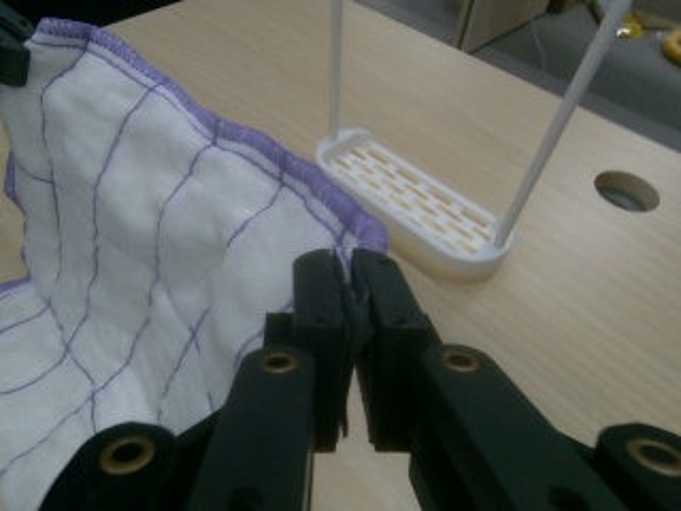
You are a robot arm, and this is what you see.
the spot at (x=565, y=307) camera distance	0.323 m
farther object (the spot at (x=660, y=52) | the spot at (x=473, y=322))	the spot at (x=660, y=52)
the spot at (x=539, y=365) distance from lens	0.294 m
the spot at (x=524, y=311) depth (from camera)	0.318 m
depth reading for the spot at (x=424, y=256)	0.326 m
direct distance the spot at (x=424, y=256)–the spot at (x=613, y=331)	0.128 m
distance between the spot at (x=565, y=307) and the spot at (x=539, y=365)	0.052 m
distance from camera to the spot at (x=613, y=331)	0.314 m
